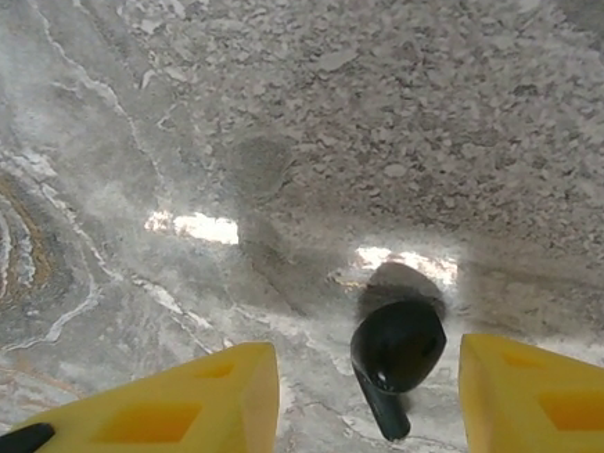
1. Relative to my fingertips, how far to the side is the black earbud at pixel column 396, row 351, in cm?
Right: 0.5 cm
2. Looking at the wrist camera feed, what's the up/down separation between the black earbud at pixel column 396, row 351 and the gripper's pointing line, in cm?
Up: 0.3 cm
